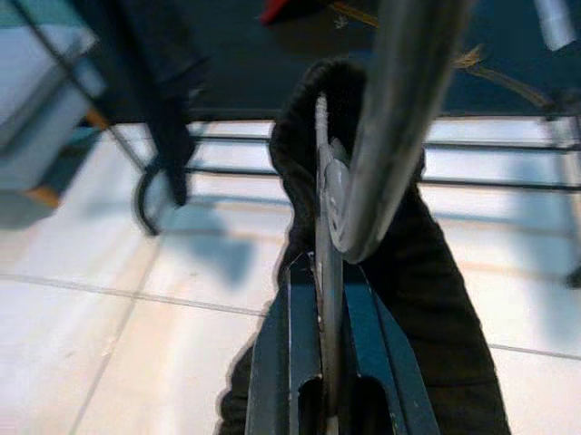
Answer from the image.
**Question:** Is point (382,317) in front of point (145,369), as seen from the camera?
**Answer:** Yep.

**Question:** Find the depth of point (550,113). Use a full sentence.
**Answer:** The range from the camera to point (550,113) is 93.7 cm.

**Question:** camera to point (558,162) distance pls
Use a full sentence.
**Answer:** Point (558,162) has a depth from the camera of 90.2 cm.

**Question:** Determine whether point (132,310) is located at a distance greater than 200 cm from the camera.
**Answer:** Nope.

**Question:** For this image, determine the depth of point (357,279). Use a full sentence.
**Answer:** In this image, the depth of point (357,279) is roughly 8.2 cm.

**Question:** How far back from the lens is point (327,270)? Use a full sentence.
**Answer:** In camera coordinates, point (327,270) has a depth of 8.0 cm.

